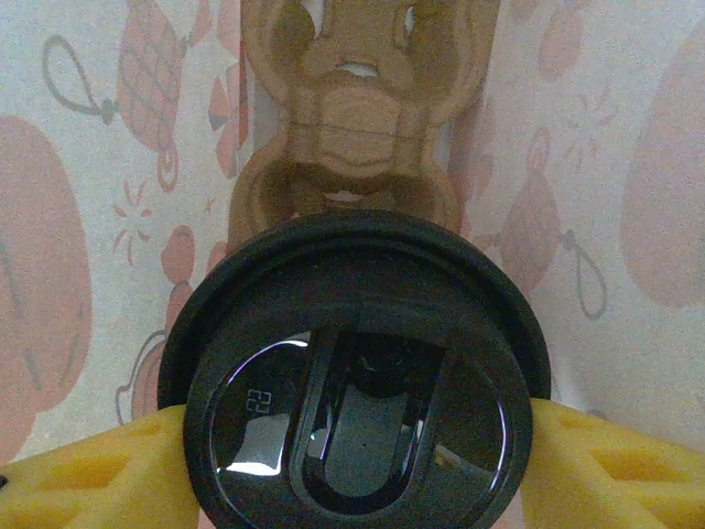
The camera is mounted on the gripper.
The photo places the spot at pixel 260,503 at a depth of 3.3 in.
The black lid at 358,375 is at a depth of 3.1 in.
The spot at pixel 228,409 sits 3.1 in from the camera.
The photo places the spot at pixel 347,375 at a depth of 3.1 in.
